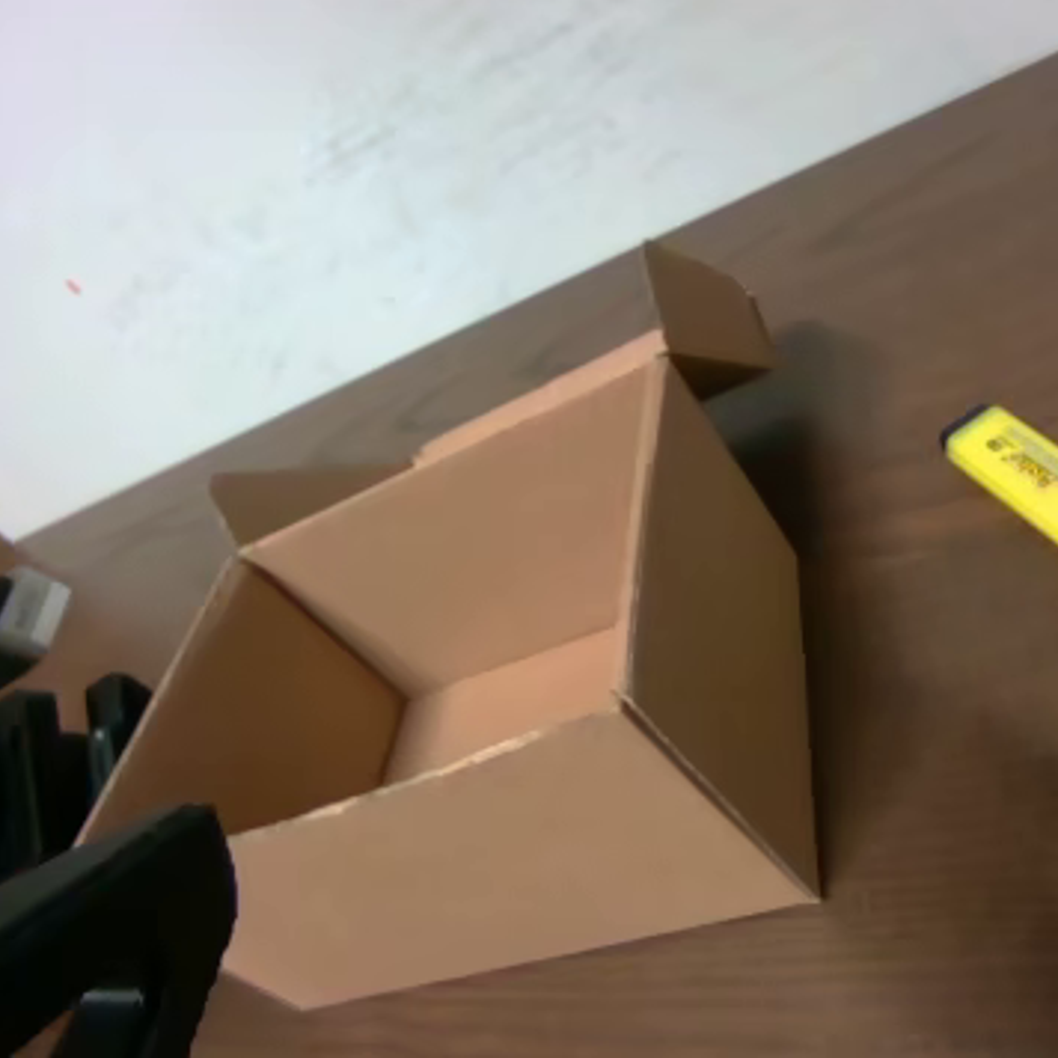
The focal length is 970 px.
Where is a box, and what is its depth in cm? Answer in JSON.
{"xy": [479, 714], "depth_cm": 38.8}
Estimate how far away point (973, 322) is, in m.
0.398
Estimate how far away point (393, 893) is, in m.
0.252
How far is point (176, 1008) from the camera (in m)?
0.087
